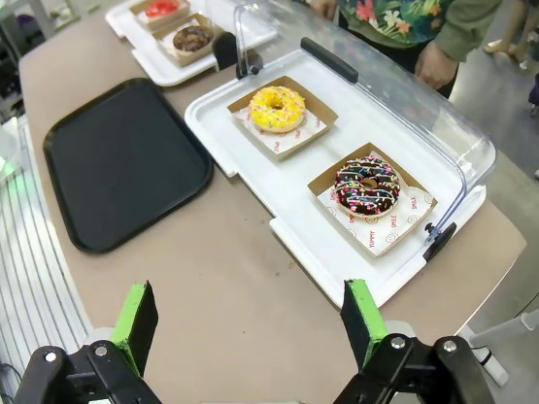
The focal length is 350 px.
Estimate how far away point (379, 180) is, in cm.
47.6
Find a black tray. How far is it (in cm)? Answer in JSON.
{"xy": [125, 160], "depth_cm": 58.0}
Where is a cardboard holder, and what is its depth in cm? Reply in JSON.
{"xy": [323, 113], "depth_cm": 57.7}
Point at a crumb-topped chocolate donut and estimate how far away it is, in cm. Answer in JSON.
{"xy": [366, 185], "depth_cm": 47.5}
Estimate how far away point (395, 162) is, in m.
0.503
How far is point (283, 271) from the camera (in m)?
0.459
